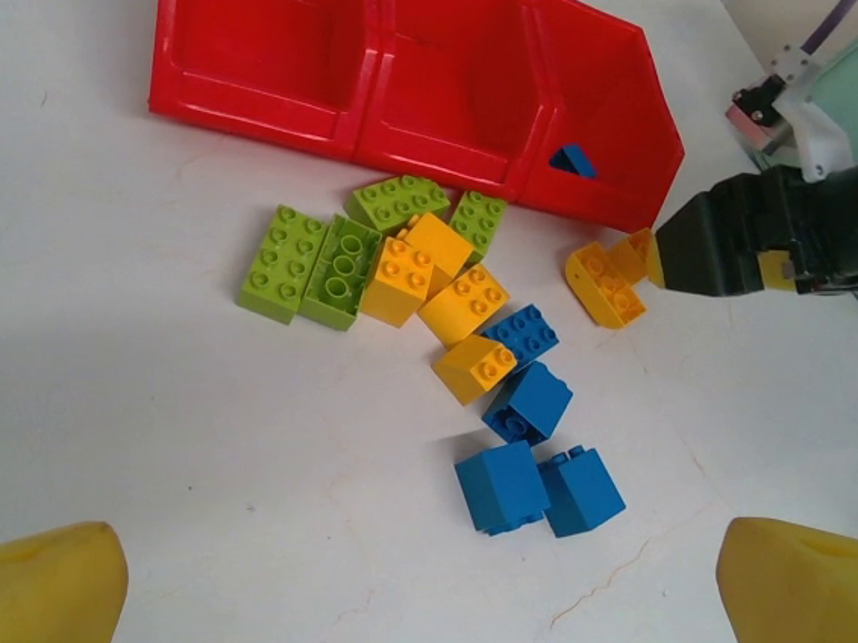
- Quick one: tapping the small yellow lego @ (x=394, y=296) to move it farther from the longer blue lego @ (x=525, y=413). left or right side, as seen in the image?
1) left
2) right
- 2
- To separate the longer blue lego @ (x=525, y=413) from the lime green lego @ (x=276, y=281) by inserting the gripper between them, on which side of the longer blue lego @ (x=525, y=413) does it enter in the image, right or left?
1) right
2) left
- 2
- If this image were a map with north pointing down, which of the longer blue lego @ (x=525, y=413) or the lime green lego @ (x=276, y=281) would lie further north?
1) the longer blue lego
2) the lime green lego
- 1
- If a banner gradually covered the image from the bottom up, which of the lime green lego @ (x=276, y=281) or the longer blue lego @ (x=525, y=413) would be hidden first?
1) the longer blue lego
2) the lime green lego
- 1
- If I flick the lime green lego @ (x=276, y=281) sideways toward whichever left-or-right border of the image is closest, does it go right or left?
1) right
2) left
- 2
